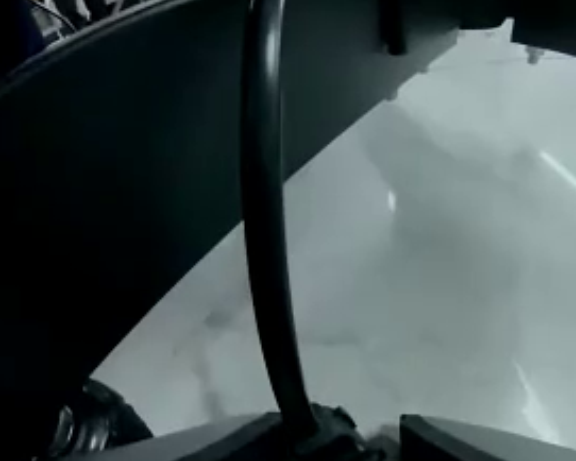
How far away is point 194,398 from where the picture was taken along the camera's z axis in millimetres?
128

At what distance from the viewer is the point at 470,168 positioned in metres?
0.19

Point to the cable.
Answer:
(264,179)

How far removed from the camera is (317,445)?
0.274 ft

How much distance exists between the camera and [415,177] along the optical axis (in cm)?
19.7

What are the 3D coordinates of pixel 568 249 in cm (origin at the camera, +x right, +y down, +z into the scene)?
(14.8, 0.8, 13.3)

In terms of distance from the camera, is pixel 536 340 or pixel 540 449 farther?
pixel 536 340

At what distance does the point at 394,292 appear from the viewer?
0.14 meters

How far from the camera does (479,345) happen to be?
116mm

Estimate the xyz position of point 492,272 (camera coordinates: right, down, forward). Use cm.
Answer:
(10.0, 2.0, 13.8)

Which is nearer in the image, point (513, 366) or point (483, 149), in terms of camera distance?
point (513, 366)

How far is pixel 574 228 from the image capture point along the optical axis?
0.14 meters

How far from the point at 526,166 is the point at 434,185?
7.1 cm

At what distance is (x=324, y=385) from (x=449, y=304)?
68 millimetres

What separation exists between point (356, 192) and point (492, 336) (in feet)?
0.38

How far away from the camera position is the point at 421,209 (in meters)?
0.18

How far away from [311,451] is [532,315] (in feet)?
0.37

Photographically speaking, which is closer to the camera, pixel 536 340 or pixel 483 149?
pixel 536 340
